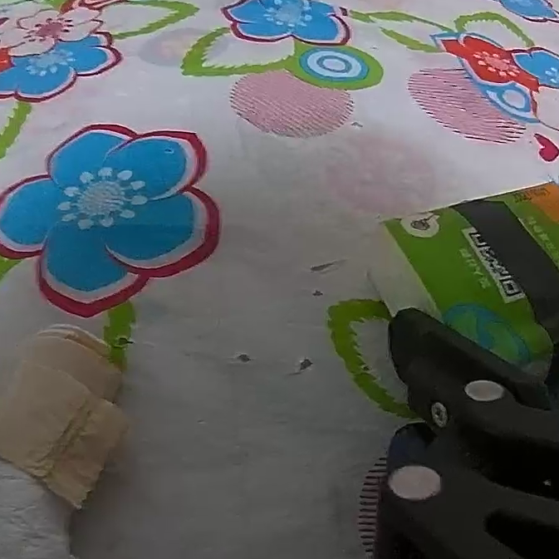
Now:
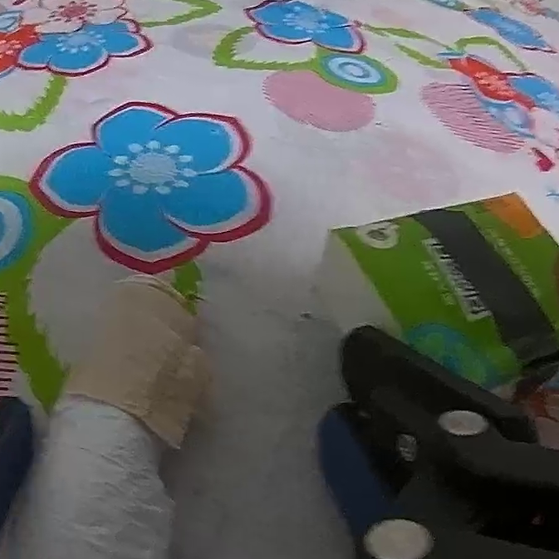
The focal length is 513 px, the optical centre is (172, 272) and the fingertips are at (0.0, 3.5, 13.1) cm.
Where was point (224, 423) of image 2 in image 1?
[143, 477]
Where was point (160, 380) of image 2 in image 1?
[64, 438]
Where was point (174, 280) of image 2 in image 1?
[108, 323]
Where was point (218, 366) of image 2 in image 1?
[139, 418]
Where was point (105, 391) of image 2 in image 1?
[7, 450]
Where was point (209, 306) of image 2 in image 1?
[141, 350]
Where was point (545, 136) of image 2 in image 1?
[551, 119]
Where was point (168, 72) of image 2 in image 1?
[132, 88]
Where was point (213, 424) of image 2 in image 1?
[131, 478]
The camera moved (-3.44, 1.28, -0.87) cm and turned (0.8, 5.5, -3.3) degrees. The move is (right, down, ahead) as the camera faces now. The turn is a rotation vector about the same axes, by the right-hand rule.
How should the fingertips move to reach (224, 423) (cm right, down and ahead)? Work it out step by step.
Match in image 1: (143, 477)
Lens distortion: large, but it mostly cancels out here
With the camera's turn undone = (143, 477) rotated by (-0.8, -5.5, 3.3) degrees = (81, 484)
Shift in x = 81 - 224 = -143 px
Pixels from centre = 81 - 172 = -91 px
Depth = (focal length · move right - pixels from centre · move ahead) / shift = (513 · (-3.44) - (-91) · (-0.87)) / (-143) = (-1764.72 - 79.17) / (-143) = -1843.89 / (-143) = 12.9 cm
Right of the camera = (x - centre x) · depth / focal length = (224 - 172) · 12.9 / 513 = 1.3 cm
Down from the camera = (y - centre y) · depth / focal length = (423 - 272) · 12.9 / 513 = 3.8 cm
Offset = (right, down, depth) - fingertips = (1.3, 3.8, 12.9) - (0.0, 3.5, 13.1) = (1.3, 0.3, -0.2) cm
Would closing now pinch that exact spot? yes
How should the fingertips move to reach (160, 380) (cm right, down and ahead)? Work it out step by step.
Match in image 1: (64, 438)
Lens distortion: small
With the camera's turn undone = (64, 438) rotated by (-0.8, -5.5, 3.3) degrees = (1, 442)
Shift in x = 1 - 160 = -159 px
Pixels from centre = 1 - 172 = -171 px
Depth = (focal length · move right - pixels from centre · move ahead) / shift = (513 · (-3.44) - (-171) · (-0.87)) / (-159) = (-1764.72 - 148.77) / (-159) = -1913.49 / (-159) = 12.0 cm
Right of the camera = (x - centre x) · depth / focal length = (160 - 172) · 12.0 / 513 = -0.3 cm
Down from the camera = (y - centre y) · depth / focal length = (380 - 272) · 12.0 / 513 = 2.5 cm
Offset = (right, down, depth) - fingertips = (-0.3, 2.5, 12.0) - (0.0, 3.5, 13.1) = (-0.3, -1.0, -1.1) cm
Would closing now pinch that exact spot? maybe
